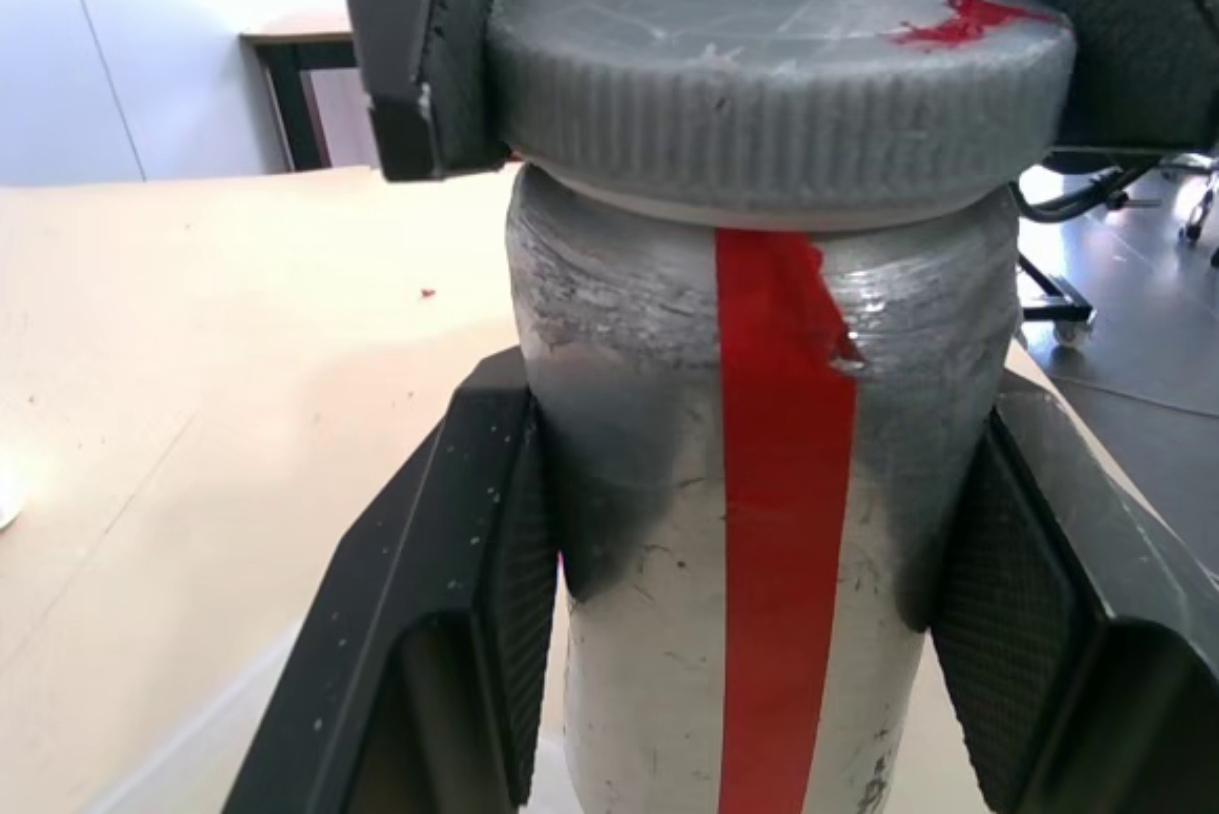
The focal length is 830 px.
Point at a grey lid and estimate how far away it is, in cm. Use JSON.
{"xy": [780, 78], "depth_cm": 5.4}
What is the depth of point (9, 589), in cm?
29.4
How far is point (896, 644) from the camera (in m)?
0.079
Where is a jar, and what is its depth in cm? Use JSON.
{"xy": [631, 667], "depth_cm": 7.9}
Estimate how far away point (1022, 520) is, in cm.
6.5
